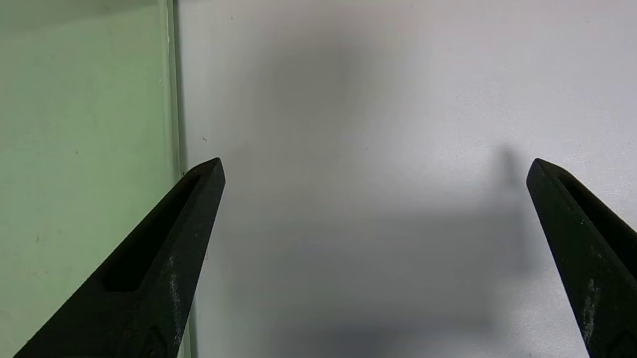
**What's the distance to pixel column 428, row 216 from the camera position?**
approx. 15 centimeters

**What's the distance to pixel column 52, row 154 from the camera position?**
approx. 20 centimeters

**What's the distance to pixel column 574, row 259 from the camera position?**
approx. 9 centimeters

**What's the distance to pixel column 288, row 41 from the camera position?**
approx. 18 centimeters

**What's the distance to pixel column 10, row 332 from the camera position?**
approx. 19 centimeters

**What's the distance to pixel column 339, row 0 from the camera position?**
approx. 17 centimeters

